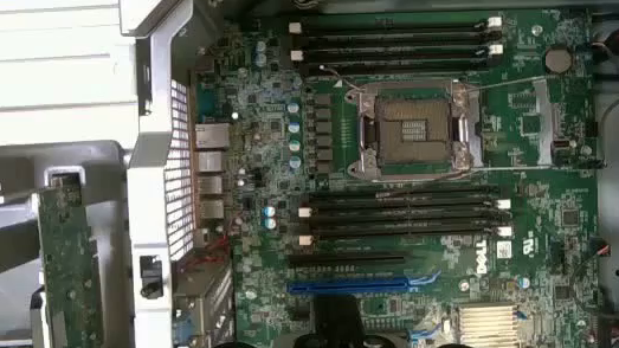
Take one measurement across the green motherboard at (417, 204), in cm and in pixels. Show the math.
Real span ≈ 28.4 cm
Opposite edges: (225, 209), (597, 200)
Span in pixels = √((597 − 225)² + (209 − 200)²) = 372 px
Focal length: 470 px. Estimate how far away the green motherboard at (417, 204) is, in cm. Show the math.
Distance = focal length × real span ÷ span in pixels = 470 × 28.4 ÷ 372 = 35.9 cm
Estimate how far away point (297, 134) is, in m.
0.355
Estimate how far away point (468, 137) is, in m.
0.348
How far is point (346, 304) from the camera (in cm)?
13.7
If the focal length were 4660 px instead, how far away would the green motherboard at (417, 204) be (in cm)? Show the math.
Distance = focal length × real span ÷ span in pixels = 4660 × 28.4 ÷ 372 = 355.8 cm
